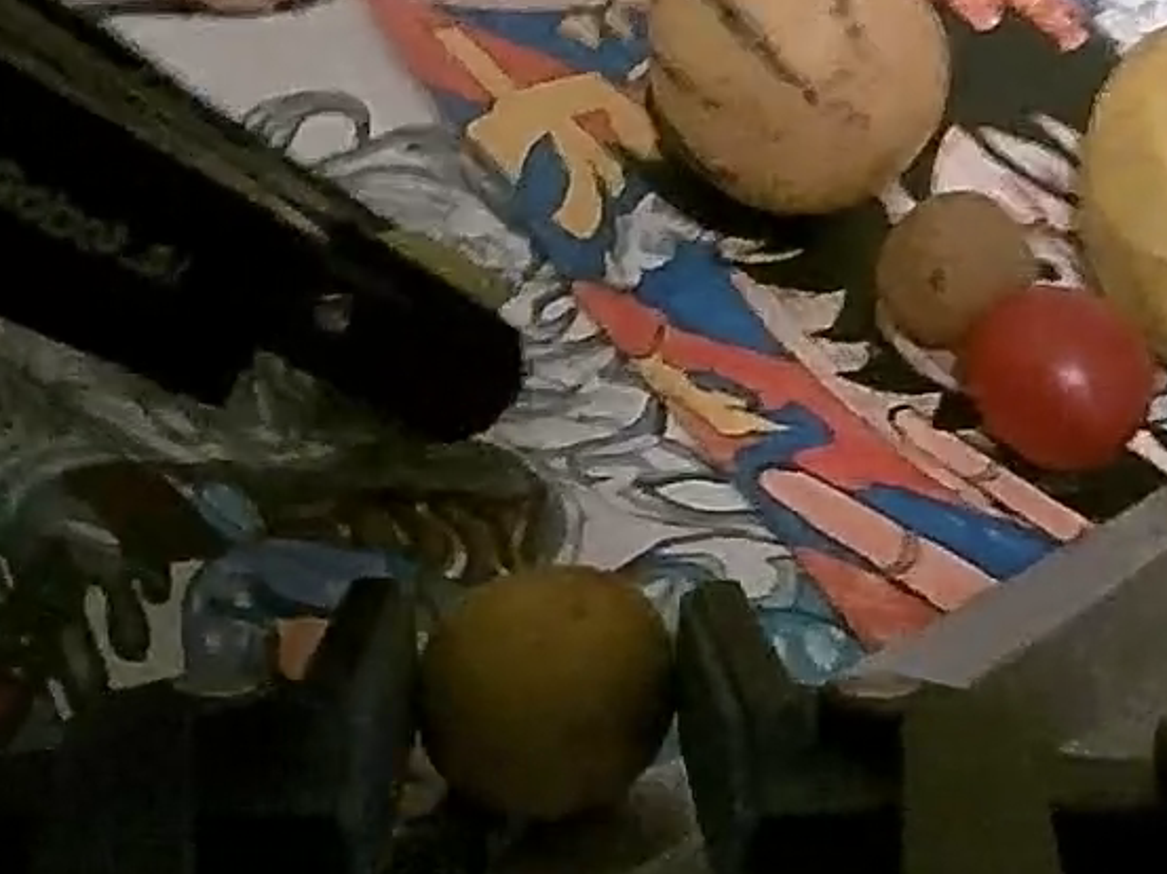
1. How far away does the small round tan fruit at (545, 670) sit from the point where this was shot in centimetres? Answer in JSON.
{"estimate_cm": 12.8}
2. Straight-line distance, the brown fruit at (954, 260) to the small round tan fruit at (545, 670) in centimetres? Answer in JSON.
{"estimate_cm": 15.1}
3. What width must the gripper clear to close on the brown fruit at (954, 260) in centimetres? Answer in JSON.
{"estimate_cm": 2.8}
